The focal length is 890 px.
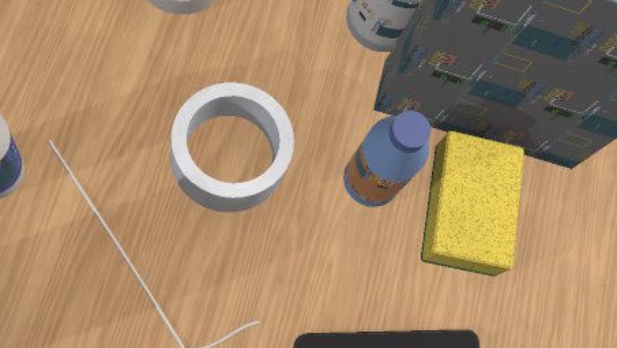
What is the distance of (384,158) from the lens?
695 mm

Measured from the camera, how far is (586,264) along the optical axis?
2.660ft

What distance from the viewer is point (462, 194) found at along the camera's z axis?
0.768 meters

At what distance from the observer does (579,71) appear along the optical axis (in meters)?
0.658

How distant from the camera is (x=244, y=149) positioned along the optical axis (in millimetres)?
790
